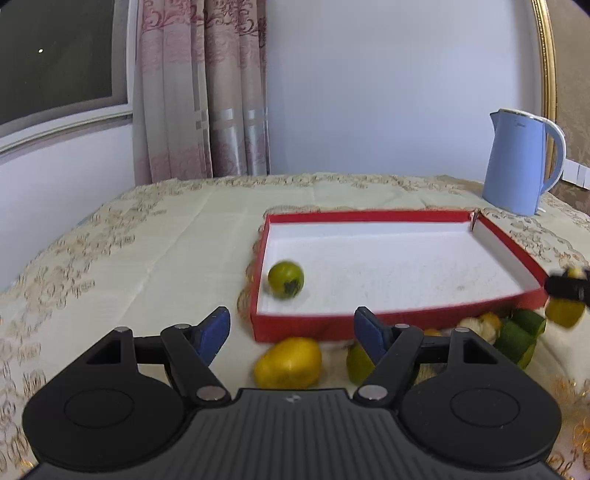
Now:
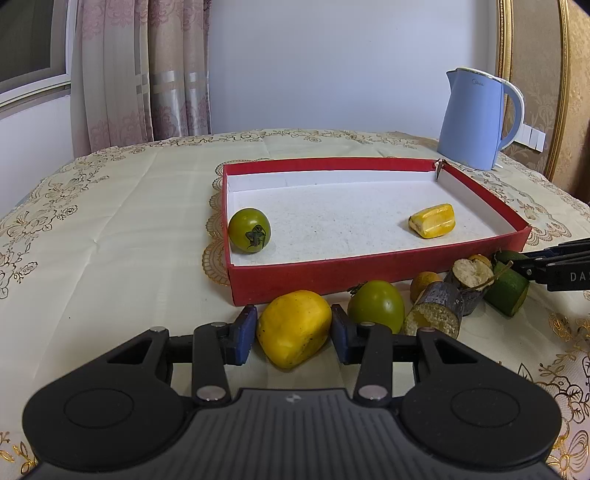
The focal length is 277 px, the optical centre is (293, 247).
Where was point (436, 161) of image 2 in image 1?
[471, 212]
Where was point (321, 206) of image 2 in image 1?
[352, 259]
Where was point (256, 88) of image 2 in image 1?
[313, 127]
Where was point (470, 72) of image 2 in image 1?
[512, 113]
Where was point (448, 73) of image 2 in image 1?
[491, 114]
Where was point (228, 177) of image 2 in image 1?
[270, 227]
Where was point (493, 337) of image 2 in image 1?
hidden
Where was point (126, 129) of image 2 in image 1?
[186, 162]
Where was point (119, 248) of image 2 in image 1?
[169, 281]
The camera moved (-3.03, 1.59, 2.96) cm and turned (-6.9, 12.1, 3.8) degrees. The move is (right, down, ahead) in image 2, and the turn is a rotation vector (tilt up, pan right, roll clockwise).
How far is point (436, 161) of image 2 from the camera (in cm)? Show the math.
Same point in image 1: (471, 212)
Lens distortion: too large to triangulate
Estimated depth: about 36.7 cm
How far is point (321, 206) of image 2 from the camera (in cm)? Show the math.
Same point in image 1: (352, 259)
Lens distortion: small
Without the rotation = (352, 259) rotated by (6.9, -12.1, -3.8) degrees = (292, 224)
Parallax in x = 292 - 321 = -29 px
Pixels from centre = 292 - 293 = -1 px
Depth = (focal length * move right - pixels from centre * move ahead) / parallax = (277 * (-3.03) - (-1) * 2.96) / (-29) = (-839.31 - (-2.96)) / (-29) = -836.35 / (-29) = 28.8 cm
